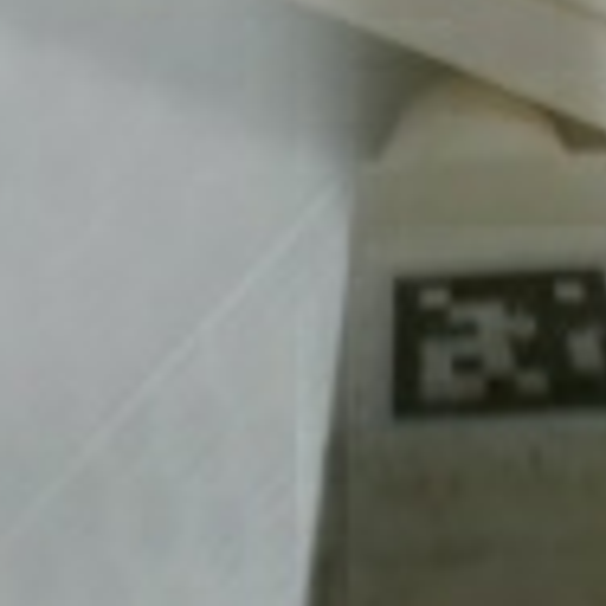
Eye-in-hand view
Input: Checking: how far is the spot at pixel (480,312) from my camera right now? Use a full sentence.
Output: The z-distance from the camera to the spot at pixel (480,312) is 3.4 in.
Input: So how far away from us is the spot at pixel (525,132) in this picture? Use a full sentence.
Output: The scene depth at the spot at pixel (525,132) is 4.8 in.
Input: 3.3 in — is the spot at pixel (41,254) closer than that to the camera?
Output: No.
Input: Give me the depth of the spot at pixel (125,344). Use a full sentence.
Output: From where the picture was taken, the spot at pixel (125,344) is about 6.0 in away.
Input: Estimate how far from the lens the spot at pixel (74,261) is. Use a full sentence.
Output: The spot at pixel (74,261) lies at roughly 6.0 in from the camera.
